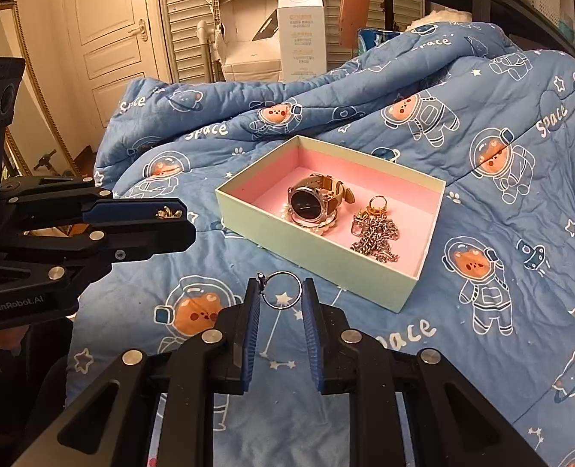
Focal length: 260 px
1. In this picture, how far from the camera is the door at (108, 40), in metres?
1.302 m.
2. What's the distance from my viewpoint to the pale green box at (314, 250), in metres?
0.213 m.
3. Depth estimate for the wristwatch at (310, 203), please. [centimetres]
26.8 cm.
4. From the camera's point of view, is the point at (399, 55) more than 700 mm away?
No.
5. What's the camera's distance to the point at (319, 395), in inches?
6.2 in.
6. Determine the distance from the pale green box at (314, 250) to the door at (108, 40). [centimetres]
237.4 cm.
